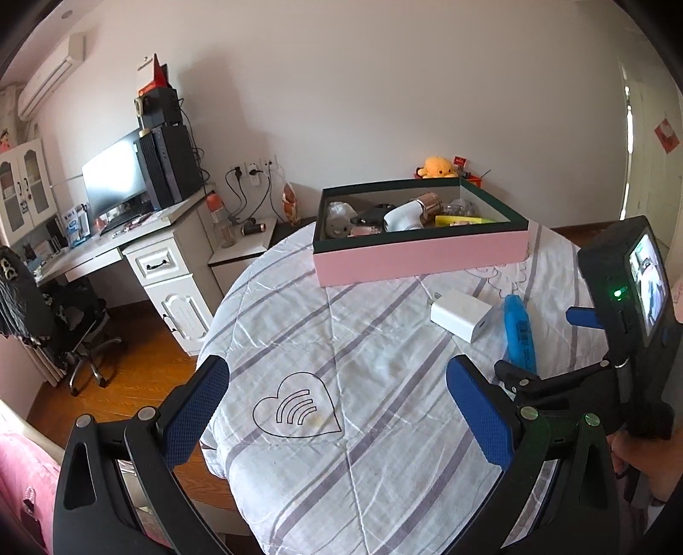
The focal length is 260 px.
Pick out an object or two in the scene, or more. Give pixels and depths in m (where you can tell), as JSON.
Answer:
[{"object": "white desk", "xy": [128, 252], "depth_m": 0.847}, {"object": "office chair", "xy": [64, 325]}, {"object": "charger", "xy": [459, 314], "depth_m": 0.215}, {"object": "yellow plush toy", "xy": [438, 167], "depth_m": 1.150}, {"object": "pen", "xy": [520, 331], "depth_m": 0.185}]

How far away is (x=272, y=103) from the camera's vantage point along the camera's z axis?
42.34 inches

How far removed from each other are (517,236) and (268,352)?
0.322 metres

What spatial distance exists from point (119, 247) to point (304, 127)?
1052mm

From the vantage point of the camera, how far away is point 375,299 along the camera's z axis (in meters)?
0.281

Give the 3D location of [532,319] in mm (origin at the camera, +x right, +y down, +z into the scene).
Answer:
(200, 39, 210)

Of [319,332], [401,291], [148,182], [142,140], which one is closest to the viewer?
[319,332]

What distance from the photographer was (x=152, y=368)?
116.2 centimetres

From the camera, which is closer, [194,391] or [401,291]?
[194,391]

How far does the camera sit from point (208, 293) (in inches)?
42.21

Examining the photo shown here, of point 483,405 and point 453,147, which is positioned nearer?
point 483,405

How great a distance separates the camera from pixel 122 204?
1.145 metres

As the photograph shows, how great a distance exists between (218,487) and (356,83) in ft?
6.157

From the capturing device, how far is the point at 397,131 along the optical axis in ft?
3.965

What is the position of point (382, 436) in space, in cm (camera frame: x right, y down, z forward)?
(3.2, 10.6, 15.5)

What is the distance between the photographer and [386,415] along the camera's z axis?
169 mm

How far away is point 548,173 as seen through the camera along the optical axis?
1332mm

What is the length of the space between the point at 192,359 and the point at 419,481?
1.381 metres
